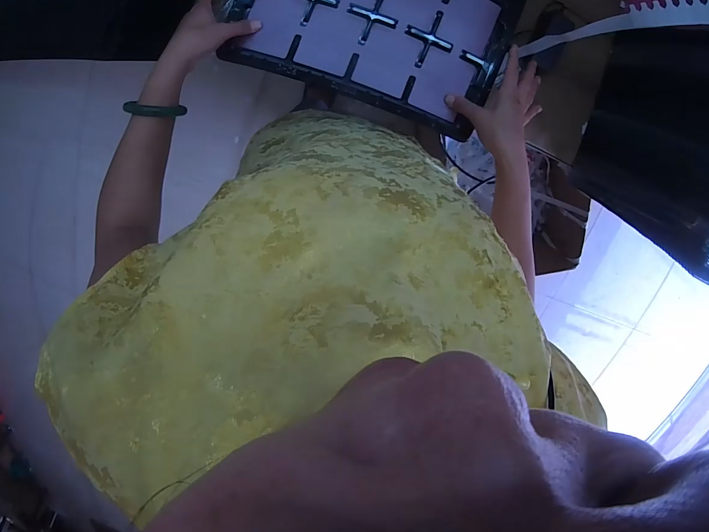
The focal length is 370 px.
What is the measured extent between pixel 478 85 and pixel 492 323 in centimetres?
36.6

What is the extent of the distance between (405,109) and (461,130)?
8.3cm

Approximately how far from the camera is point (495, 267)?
0.267 metres

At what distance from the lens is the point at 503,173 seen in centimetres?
42.4

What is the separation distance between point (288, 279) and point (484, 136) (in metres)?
0.335

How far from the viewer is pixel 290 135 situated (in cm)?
45.8

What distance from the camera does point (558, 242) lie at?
3.617 feet

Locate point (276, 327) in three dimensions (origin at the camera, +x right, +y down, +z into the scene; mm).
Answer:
(-43, 34, 202)

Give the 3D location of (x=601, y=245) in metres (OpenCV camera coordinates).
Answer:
(1.168, -0.096, 1.484)

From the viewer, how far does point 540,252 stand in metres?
1.159

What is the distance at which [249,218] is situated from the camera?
0.770 feet

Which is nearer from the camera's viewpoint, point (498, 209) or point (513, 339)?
point (513, 339)

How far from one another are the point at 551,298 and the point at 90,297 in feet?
5.815

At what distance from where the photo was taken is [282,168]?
270 millimetres

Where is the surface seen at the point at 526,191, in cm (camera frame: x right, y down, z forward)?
(21.5, -9.3, 42.5)

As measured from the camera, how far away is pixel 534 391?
8.59 inches

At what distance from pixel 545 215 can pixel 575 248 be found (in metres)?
0.215

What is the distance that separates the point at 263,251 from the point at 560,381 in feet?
0.789

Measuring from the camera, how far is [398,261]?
0.817 ft
